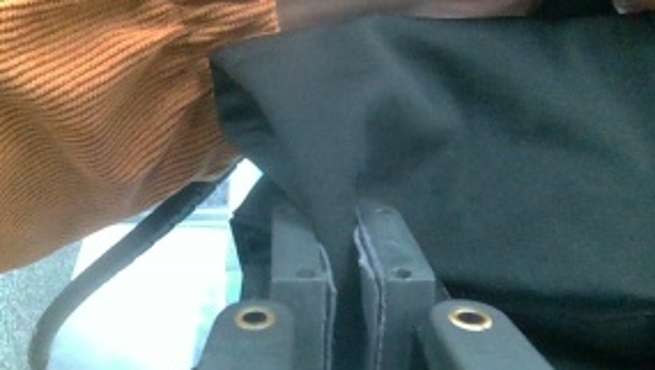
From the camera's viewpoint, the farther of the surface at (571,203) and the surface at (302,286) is the surface at (571,203).
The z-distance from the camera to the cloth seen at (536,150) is 0.165 m.
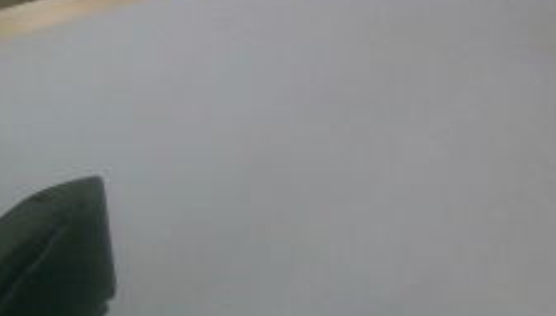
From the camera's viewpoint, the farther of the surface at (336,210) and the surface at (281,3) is the surface at (281,3).
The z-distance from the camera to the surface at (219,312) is 0.205 m.
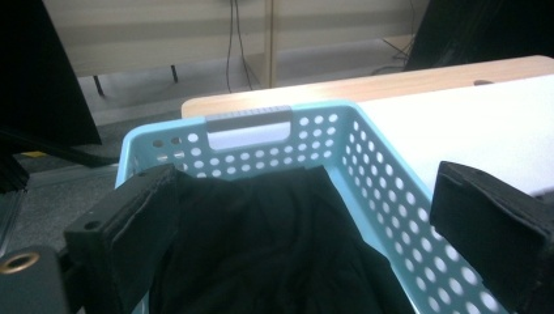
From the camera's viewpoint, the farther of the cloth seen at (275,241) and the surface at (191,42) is the surface at (191,42).
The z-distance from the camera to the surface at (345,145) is 0.296 m.
